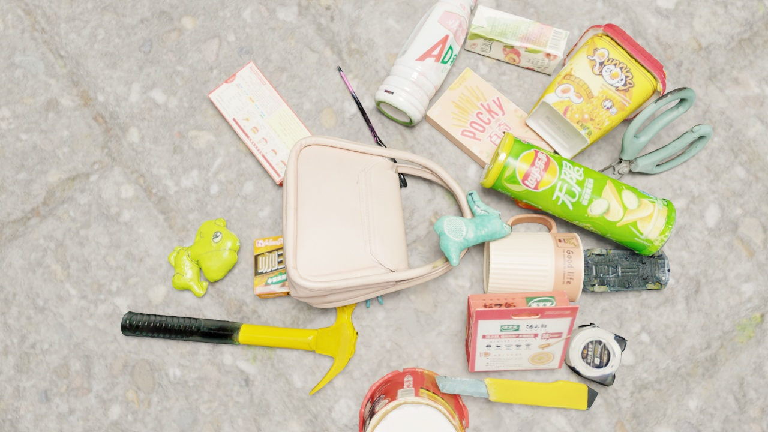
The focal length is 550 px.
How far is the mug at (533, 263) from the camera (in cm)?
67.4
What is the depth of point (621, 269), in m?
0.665
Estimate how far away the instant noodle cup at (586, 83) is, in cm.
66.1
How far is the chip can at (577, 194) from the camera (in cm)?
65.2
